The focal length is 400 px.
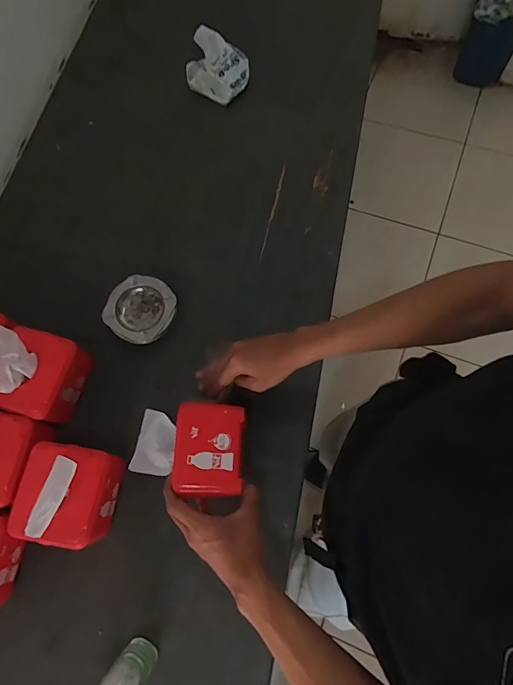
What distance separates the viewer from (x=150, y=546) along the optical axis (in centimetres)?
62.4

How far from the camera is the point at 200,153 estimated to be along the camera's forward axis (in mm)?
891

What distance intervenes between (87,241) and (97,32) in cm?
59.5

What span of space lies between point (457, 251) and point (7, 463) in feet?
5.262

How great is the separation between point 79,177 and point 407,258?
4.057 feet

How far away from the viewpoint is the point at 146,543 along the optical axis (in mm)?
627

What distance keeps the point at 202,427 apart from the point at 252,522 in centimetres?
13.7

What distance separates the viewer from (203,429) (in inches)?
21.53

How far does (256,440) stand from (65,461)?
27.9 cm

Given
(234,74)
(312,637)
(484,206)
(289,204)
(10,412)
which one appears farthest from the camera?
(484,206)

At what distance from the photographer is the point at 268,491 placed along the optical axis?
2.042 ft

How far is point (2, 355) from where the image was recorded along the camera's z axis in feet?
1.860

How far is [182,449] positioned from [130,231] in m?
0.541

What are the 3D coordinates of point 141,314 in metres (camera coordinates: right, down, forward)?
(-0.201, -0.049, 0.704)

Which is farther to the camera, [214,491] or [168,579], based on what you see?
[168,579]

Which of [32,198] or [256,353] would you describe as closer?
[256,353]

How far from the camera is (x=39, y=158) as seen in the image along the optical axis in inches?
33.23

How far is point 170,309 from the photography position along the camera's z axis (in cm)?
69.2

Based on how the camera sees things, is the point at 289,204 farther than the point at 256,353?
Yes

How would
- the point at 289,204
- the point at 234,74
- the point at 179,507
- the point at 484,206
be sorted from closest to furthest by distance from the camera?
the point at 179,507, the point at 289,204, the point at 234,74, the point at 484,206

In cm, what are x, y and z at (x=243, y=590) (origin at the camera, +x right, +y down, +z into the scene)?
(-1.5, 28.4, 46.0)

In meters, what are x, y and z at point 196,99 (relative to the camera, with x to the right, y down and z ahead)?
(-0.137, -0.551, 0.910)

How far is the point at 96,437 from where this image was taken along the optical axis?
2.246 ft
